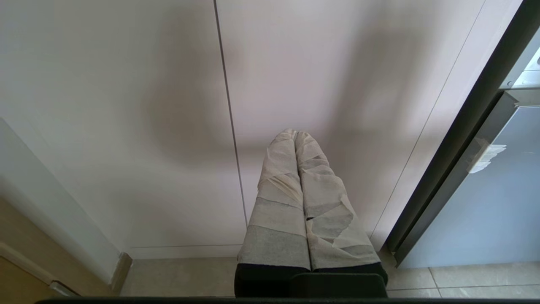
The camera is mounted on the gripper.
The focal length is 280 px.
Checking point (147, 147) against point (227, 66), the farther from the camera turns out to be point (147, 147).
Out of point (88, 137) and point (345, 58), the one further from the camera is point (88, 137).
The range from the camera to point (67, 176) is 69.8 cm.
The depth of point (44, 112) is 56.2 cm.
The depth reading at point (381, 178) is 78.7 cm.
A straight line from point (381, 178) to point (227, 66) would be 53.5 cm long.
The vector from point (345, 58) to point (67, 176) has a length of 72.3 cm.
